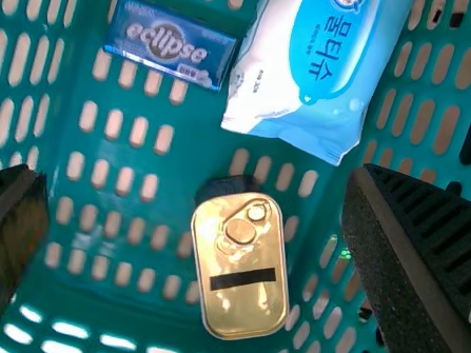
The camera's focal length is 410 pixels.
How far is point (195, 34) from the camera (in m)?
0.25
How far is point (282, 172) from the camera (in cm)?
29.8
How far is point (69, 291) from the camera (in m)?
0.31
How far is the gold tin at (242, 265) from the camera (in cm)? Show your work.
Real size: about 5.5 cm
Edge pixels: (197, 271), (284, 260)
Apparent size = sqrt((284 - 197)^2 + (271 - 260)^2) = 88 px
Depth = focal length * real size / apparent size = 410 * 5.5 / 88 = 25.6 cm
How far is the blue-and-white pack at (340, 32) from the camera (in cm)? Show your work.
Real size: about 8.1 cm
Edge pixels: (257, 2), (391, 51)
Apparent size = sqrt((391 - 257)^2 + (51 - 2)^2) = 143 px
Depth = focal length * real size / apparent size = 410 * 8.1 / 143 = 23.2 cm
